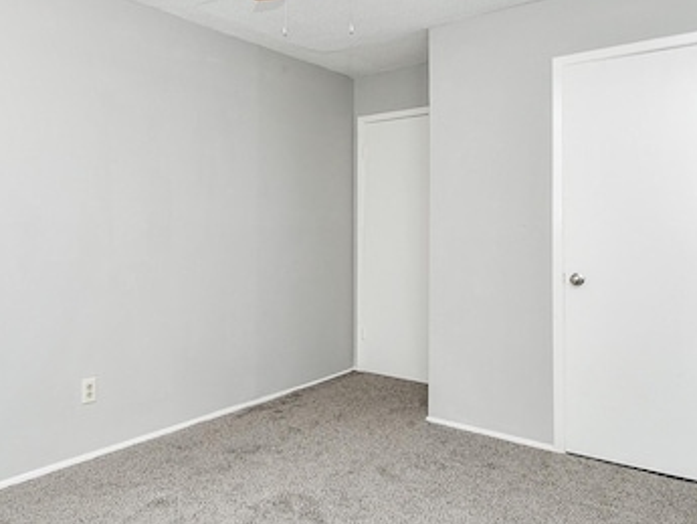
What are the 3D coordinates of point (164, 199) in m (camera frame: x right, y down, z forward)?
(-1.07, -0.37, 3.29)

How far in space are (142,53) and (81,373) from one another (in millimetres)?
1766

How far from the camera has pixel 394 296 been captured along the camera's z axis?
482 cm

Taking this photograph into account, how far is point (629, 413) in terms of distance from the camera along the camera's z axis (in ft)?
10.6

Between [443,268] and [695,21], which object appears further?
[443,268]

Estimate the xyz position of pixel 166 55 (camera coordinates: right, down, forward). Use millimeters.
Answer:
(-1066, -1209, 3250)

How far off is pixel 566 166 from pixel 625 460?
4.94 ft

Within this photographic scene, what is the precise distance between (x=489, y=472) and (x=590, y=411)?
0.66 meters

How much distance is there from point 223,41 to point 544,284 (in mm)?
2414

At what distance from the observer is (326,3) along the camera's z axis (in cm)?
318

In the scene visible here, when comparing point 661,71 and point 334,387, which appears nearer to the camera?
point 661,71

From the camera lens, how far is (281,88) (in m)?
4.11

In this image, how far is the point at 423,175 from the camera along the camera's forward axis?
462 centimetres

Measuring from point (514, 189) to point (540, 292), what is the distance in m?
0.58

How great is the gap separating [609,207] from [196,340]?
2.39m

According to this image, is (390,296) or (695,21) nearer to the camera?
(695,21)

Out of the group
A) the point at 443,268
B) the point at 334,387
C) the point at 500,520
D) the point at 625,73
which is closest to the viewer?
the point at 500,520

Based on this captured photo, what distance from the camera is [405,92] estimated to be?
4662mm

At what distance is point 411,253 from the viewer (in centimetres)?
472

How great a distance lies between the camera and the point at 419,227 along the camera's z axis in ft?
15.3

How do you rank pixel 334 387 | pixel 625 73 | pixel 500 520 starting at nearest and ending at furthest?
pixel 500 520 → pixel 625 73 → pixel 334 387

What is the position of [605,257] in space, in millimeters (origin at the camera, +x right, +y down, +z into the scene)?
(1284, -36, 3230)

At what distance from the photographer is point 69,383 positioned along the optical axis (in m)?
2.84
